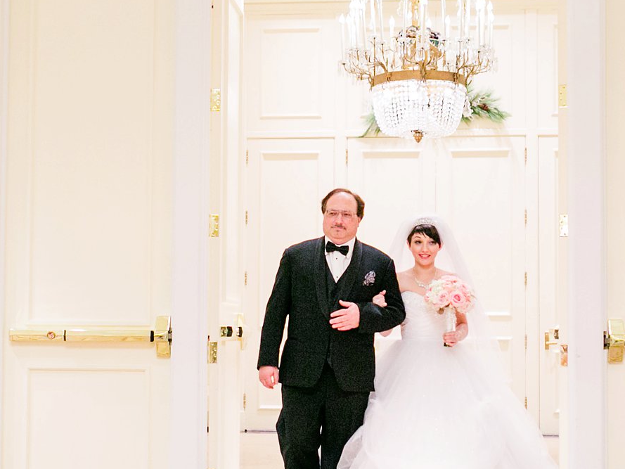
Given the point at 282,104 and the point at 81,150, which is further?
the point at 282,104

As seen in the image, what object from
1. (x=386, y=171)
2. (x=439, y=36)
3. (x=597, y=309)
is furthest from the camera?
(x=386, y=171)

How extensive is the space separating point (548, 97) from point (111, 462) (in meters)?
7.03

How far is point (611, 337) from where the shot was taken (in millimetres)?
5803

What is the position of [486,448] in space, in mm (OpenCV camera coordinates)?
(810, 999, 5535)

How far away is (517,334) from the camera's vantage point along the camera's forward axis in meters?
11.6

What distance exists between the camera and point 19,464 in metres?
5.98

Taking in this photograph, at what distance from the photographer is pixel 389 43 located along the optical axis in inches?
371

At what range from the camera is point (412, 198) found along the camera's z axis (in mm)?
11716

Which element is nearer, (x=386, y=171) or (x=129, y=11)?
(x=129, y=11)

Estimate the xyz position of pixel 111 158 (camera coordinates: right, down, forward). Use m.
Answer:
(-1.04, -0.39, 6.07)

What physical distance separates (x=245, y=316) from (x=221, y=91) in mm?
5594

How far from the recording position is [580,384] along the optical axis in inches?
228

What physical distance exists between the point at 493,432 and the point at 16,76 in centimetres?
302

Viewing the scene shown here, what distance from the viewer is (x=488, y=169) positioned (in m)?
11.7

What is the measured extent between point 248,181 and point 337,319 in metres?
6.19

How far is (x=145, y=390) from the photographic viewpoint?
5.96 meters

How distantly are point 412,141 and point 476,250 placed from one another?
49.2 inches

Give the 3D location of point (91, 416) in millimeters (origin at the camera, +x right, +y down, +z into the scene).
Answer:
(-1128, 927, 5975)

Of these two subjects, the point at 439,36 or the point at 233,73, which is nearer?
the point at 233,73

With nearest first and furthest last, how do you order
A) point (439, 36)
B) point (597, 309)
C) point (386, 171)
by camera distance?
point (597, 309), point (439, 36), point (386, 171)

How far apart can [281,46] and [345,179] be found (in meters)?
1.50

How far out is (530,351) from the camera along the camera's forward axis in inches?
455
